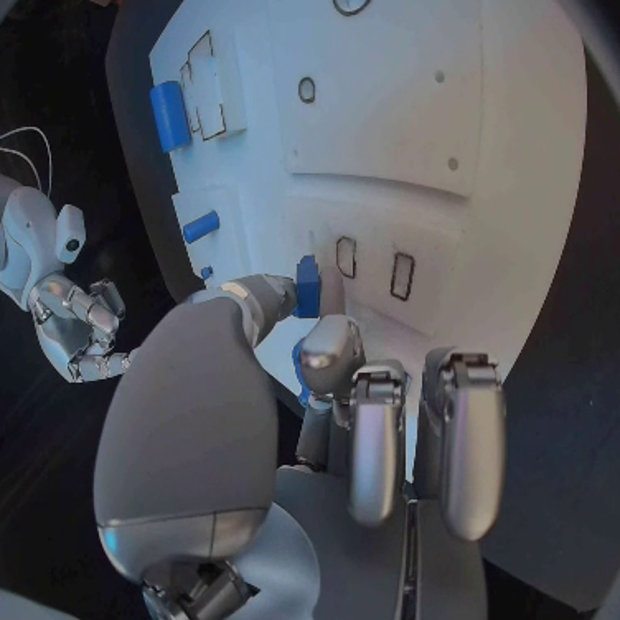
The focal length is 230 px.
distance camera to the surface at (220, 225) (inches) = 8
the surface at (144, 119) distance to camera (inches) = 9
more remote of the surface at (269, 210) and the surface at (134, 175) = surface at (134, 175)
